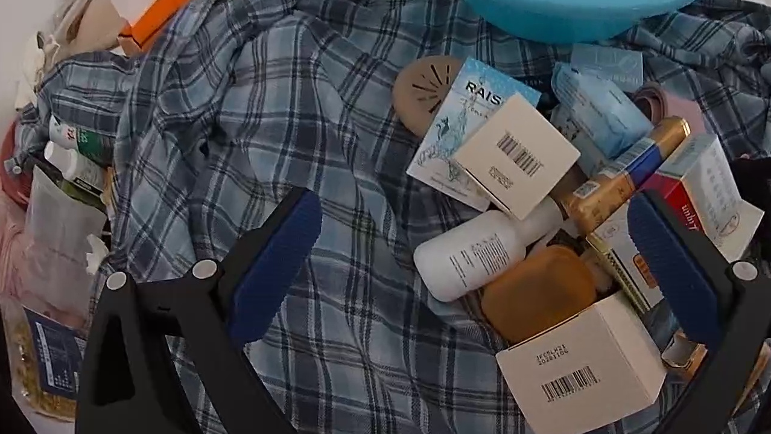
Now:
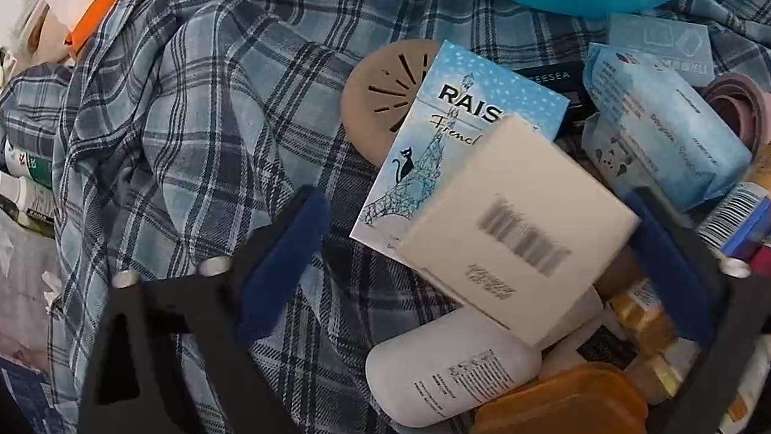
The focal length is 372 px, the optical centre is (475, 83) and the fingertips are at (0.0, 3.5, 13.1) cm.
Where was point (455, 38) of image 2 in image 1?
[468, 55]
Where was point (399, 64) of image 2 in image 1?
[431, 71]
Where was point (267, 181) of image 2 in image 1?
[349, 140]
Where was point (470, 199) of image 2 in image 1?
[490, 133]
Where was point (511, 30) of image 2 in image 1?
[504, 52]
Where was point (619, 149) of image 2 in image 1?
[572, 125]
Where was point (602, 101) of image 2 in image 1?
[562, 96]
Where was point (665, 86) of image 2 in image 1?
[601, 87]
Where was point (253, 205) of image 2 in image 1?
[325, 163]
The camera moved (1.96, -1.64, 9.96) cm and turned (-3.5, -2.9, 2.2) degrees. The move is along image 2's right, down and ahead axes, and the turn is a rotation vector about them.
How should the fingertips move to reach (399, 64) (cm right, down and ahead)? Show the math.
Same point in image 1: (431, 71)
Lens distortion: small
With the camera's turn undone = (431, 71) rotated by (3.5, 2.9, -2.2) degrees = (449, 50)
Shift in x = 449 - 399 = 50 px
Pixels from centre = 449 - 475 = -26 px
Depth = (focal length * move right - pixels from centre * move ahead) / shift = (372 * 1.96 - (-26) * 9.96) / 50 = (729.12 - (-258.96)) / 50 = 988.08 / 50 = 19.8 cm
Right of the camera = (x - centre x) * depth / focal length = (399 - 475) * 19.8 / 372 = -4.0 cm
Down from the camera = (y - centre y) * depth / focal length = (64 - 83) * 19.8 / 372 = -1.0 cm
Offset = (right, down, depth) - fingertips = (-4.0, -1.0, 19.8) - (0.0, 3.5, 13.1) = (-4.0, -4.5, 6.7) cm
Would closing now pinch that exact spot? no
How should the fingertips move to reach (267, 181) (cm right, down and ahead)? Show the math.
Same point in image 1: (349, 140)
Lens distortion: too large to triangulate
Depth by eye ≈ 13.8 cm
Right of the camera ≈ -8.9 cm
Down from the camera ≈ 4.2 cm
Offset = (right, down, depth) - fingertips = (-8.9, 4.2, 13.8) - (0.0, 3.5, 13.1) = (-8.9, 0.7, 0.7) cm
Would closing now pinch that exact spot? no
